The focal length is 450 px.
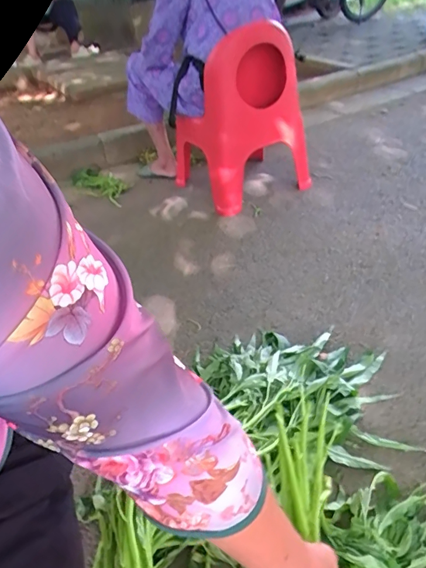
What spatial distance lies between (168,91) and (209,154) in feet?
0.92

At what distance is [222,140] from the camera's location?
4.547ft

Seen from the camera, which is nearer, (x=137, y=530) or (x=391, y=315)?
(x=137, y=530)

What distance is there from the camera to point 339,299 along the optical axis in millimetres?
1108

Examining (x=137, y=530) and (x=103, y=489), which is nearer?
(x=137, y=530)

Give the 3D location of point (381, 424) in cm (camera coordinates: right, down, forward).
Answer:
(30.4, 25.4, 81.1)

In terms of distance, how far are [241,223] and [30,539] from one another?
1250 millimetres

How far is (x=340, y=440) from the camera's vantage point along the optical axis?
0.79 m

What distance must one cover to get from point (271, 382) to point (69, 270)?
0.66 metres

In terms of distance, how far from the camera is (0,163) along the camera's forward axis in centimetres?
18.6

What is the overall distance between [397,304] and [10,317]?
39.36 inches

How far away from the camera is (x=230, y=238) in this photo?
1.37m

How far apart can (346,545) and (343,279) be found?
2.140 feet

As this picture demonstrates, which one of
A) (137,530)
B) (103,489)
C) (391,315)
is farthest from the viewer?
(391,315)

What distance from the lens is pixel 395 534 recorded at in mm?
646

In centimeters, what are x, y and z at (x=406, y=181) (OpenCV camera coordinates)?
(66.3, -35.0, 154.1)

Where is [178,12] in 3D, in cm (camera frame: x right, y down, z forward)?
(-10.5, -82.0, 135.6)

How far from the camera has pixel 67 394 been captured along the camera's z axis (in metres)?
0.22

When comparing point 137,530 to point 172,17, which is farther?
point 172,17

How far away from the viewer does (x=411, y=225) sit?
128.7 centimetres

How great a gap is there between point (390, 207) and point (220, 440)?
51.81 inches

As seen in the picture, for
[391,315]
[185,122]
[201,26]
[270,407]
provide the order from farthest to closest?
1. [185,122]
2. [201,26]
3. [391,315]
4. [270,407]

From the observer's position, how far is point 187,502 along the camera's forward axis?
0.30 metres
